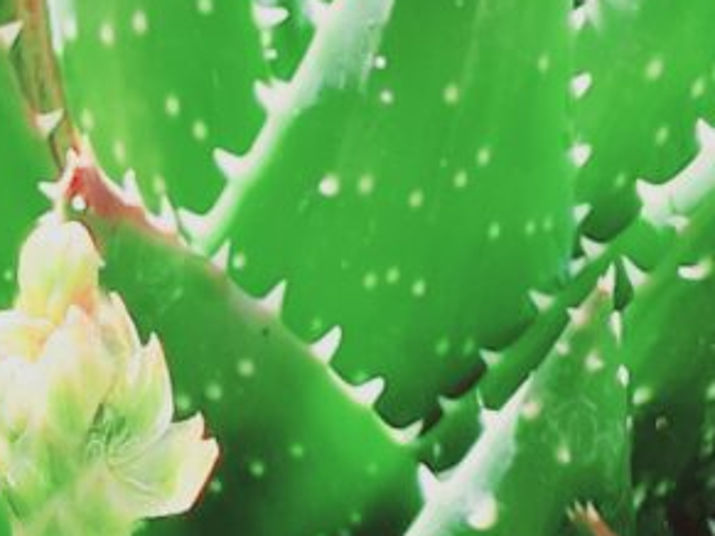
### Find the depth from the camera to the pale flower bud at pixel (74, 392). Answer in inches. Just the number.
21.8

